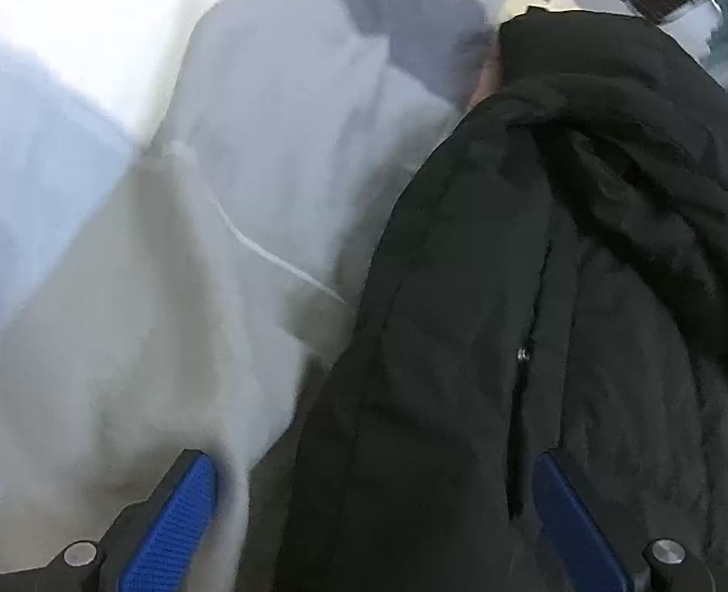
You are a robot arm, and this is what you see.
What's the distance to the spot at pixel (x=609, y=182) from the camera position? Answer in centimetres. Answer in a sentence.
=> The distance between the lens and the spot at pixel (x=609, y=182) is 26.5 cm.
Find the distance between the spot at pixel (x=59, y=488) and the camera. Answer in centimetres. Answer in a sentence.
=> Judging by eye, the spot at pixel (x=59, y=488) is 11.3 cm from the camera.
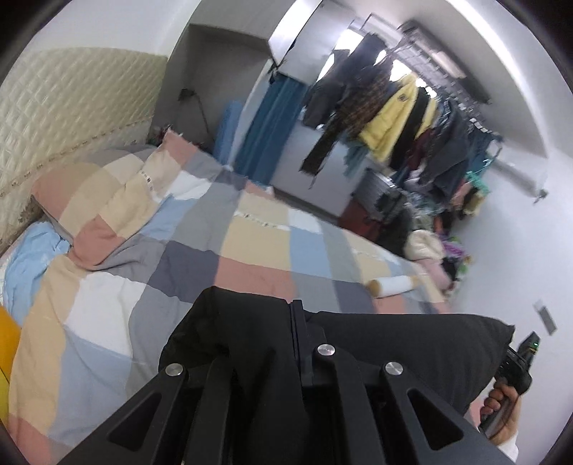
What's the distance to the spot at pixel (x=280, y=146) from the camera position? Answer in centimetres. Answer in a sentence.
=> The distance between the lens and the spot at pixel (x=280, y=146) is 211.4 cm.
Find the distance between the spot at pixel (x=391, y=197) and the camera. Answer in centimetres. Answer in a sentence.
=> Judging by eye, the spot at pixel (x=391, y=197) is 192.0 cm from the camera.
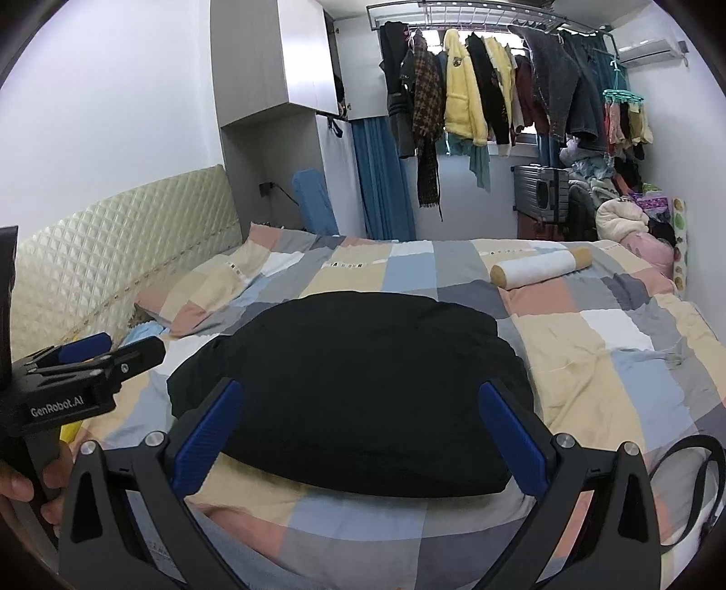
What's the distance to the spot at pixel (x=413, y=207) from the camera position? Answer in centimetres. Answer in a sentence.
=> The distance between the lens and the spot at pixel (x=413, y=207) is 243.4 cm.
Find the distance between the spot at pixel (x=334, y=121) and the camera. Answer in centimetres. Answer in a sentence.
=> Judging by eye, the spot at pixel (x=334, y=121) is 165.1 cm from the camera.
